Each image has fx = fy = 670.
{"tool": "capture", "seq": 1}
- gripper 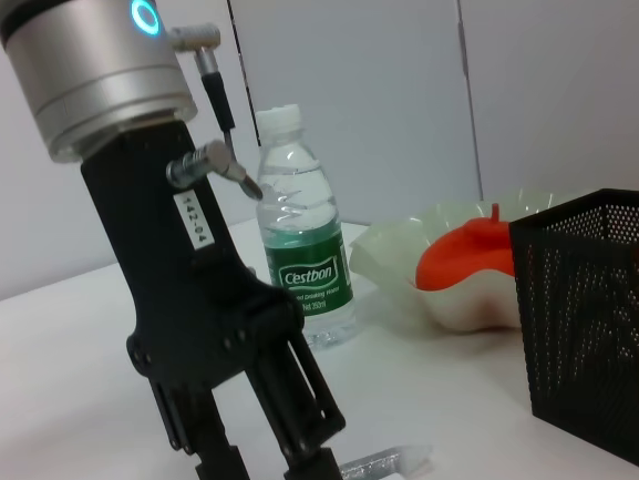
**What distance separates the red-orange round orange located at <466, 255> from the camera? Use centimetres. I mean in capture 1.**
About 47.6 cm

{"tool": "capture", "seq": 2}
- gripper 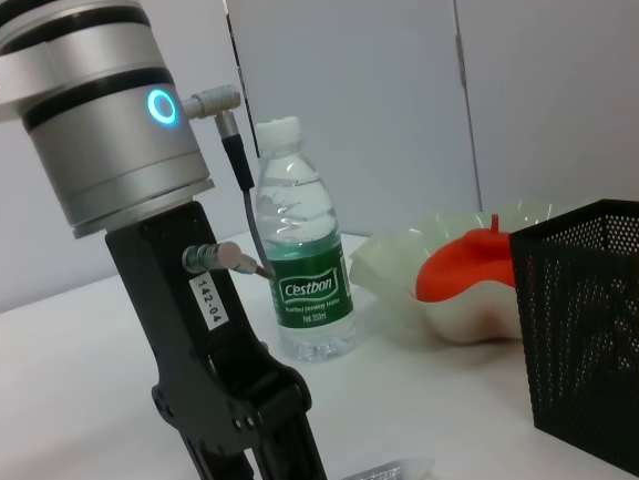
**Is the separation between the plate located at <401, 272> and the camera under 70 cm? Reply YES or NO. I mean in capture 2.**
YES

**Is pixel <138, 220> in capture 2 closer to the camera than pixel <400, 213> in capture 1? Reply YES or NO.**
YES

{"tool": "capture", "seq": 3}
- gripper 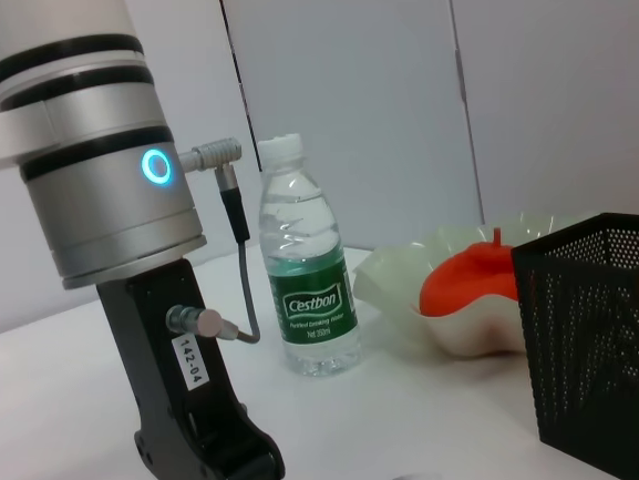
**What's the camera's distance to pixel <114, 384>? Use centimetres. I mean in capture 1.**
About 51.1 cm

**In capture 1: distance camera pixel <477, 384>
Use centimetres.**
About 41.2 cm

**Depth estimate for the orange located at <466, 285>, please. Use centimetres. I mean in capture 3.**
About 47.1 cm

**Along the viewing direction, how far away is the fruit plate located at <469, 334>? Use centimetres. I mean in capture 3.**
About 45.0 cm

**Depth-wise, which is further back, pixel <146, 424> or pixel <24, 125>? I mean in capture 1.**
Pixel <24, 125>

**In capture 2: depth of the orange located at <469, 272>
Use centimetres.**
About 46.7 cm

